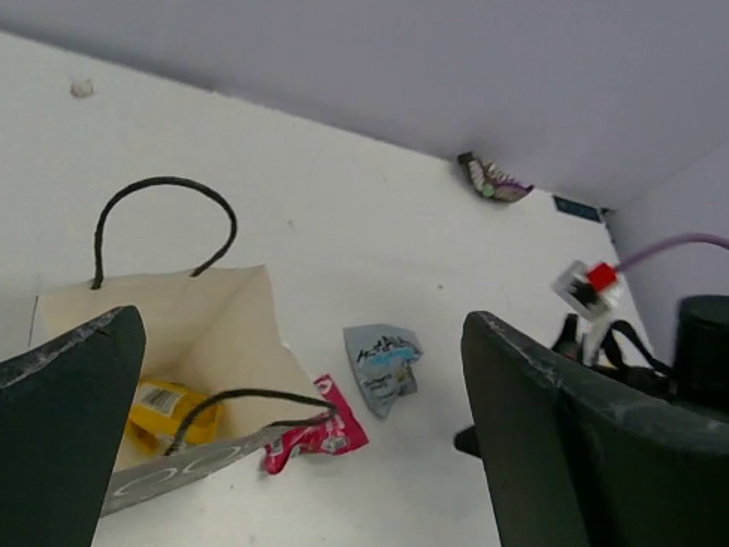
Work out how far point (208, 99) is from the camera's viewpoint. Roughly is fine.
68 centimeters

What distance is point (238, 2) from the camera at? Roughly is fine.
60 centimeters

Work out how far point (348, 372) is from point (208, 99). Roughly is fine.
36 centimeters

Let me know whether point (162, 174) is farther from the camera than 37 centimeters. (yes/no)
yes

